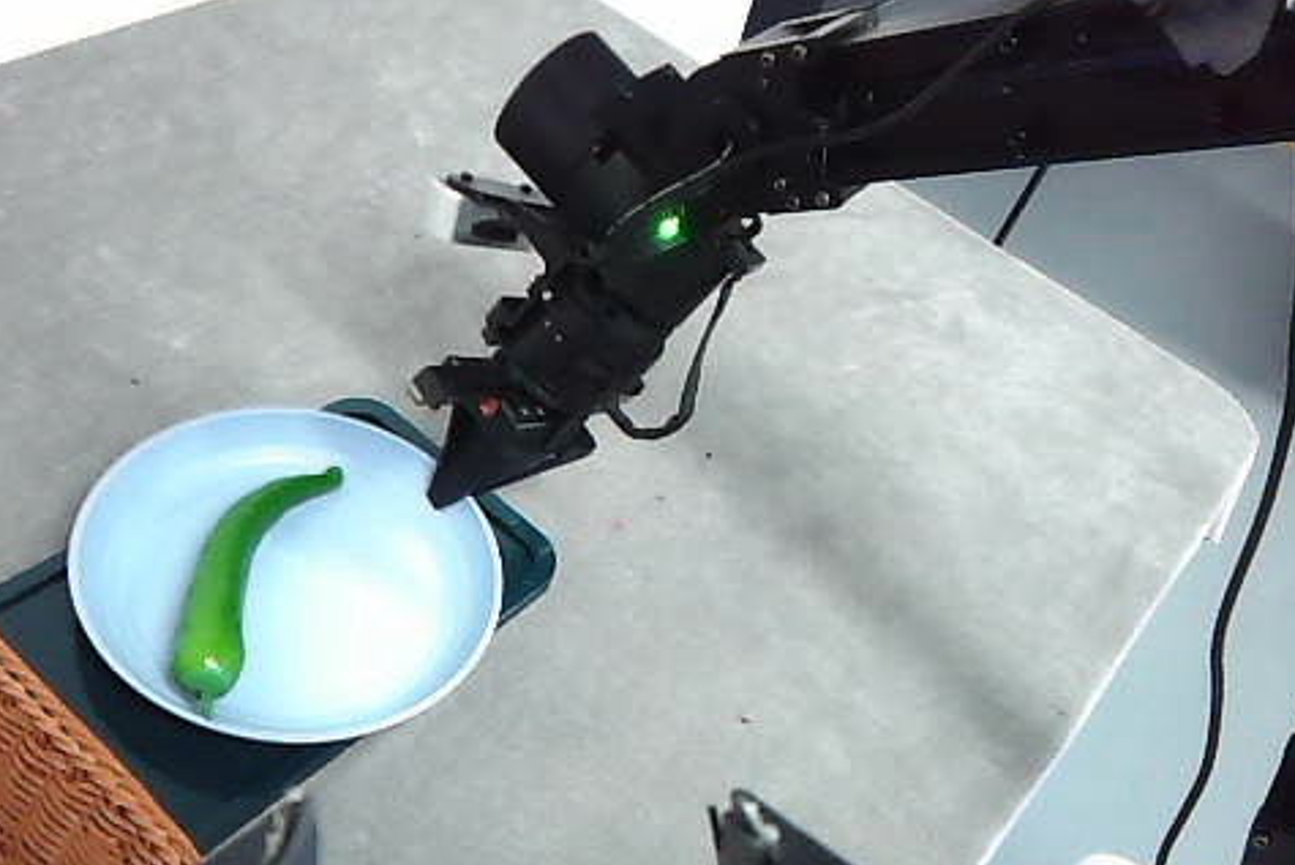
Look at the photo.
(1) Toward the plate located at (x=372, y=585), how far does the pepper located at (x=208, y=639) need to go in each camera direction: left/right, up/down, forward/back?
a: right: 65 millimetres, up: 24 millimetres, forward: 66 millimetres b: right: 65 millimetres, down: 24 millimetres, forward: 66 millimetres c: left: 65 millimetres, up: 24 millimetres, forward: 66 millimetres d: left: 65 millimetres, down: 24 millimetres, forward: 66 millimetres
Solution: a
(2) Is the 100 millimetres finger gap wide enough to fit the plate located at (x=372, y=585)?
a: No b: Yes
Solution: a
